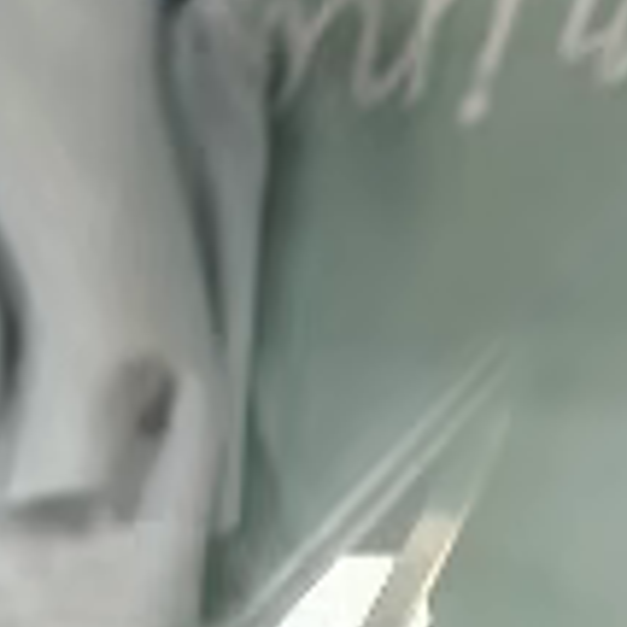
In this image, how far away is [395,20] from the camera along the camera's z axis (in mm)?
190

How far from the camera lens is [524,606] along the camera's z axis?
0.717 feet

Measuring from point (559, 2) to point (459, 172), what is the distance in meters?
0.027

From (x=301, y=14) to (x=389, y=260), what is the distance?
3.7cm

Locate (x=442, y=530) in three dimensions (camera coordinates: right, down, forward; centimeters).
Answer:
(2.1, 3.6, 22.0)

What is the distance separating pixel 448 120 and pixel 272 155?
30 mm

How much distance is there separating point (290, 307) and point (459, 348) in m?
0.029

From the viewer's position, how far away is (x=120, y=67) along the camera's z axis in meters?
0.203

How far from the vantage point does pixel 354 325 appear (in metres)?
0.212

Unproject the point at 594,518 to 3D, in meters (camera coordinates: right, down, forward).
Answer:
(0.044, 0.032, 0.206)

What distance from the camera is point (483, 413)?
0.208 m

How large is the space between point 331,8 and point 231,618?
117mm

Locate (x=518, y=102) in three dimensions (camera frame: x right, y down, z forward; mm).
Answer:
(28, -28, 186)

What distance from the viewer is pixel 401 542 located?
0.738 ft

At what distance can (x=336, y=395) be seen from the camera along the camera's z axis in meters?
0.219

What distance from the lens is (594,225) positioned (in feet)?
0.617

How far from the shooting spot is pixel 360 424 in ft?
0.720

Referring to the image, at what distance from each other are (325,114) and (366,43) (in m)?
0.012
